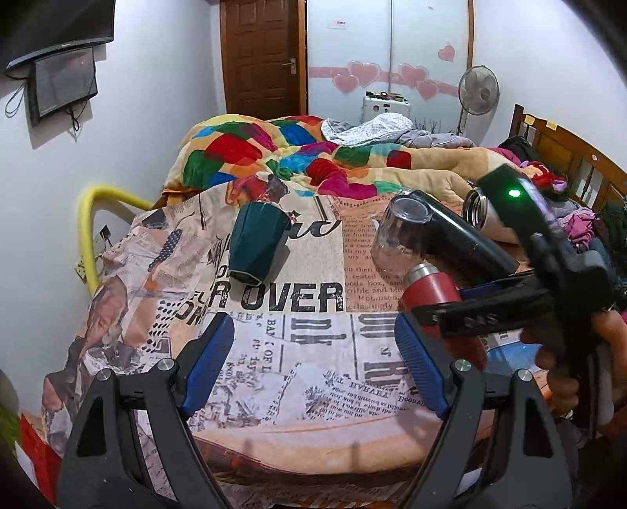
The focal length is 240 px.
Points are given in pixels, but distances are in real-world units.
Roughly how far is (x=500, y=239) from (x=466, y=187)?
374 mm

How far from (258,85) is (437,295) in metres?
2.836

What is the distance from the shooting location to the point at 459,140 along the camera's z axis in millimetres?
715

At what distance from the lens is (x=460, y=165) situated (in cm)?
63.3

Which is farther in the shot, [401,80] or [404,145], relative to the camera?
[401,80]

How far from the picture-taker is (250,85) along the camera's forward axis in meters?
2.168

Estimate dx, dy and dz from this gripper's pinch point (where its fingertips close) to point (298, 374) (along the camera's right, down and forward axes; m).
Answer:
(-0.016, 0.086, 0.085)

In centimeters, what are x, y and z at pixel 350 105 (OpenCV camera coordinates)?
(31.1, -129.2, 182.6)

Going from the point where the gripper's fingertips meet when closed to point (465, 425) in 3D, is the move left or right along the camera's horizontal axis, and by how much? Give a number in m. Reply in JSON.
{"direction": "right", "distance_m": 0.042}

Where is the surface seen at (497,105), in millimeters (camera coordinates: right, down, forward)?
(1487, -1192, 1251)

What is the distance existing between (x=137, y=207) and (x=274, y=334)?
4.437 feet

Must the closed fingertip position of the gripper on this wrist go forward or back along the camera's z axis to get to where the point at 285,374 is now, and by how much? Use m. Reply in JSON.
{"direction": "forward", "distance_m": 0.086}

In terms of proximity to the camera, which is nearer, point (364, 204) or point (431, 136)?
point (364, 204)

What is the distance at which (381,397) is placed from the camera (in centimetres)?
19.4

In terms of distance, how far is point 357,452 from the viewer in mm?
155

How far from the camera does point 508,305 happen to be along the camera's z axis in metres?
0.103

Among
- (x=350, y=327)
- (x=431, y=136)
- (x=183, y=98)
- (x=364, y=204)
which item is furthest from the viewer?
(x=183, y=98)

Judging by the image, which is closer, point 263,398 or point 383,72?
point 263,398

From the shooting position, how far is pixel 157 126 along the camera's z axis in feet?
4.212

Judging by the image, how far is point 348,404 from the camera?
0.191 m

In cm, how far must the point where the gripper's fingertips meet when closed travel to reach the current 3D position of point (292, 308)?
14.7

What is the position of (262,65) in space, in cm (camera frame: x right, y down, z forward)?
(-57.3, -203.9, 200.9)

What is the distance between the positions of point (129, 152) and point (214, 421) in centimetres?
155.3

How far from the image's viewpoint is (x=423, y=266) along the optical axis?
23.4 centimetres

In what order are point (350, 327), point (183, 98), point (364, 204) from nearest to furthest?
1. point (350, 327)
2. point (364, 204)
3. point (183, 98)

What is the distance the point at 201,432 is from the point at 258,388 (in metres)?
0.079

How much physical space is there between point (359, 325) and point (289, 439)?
142mm
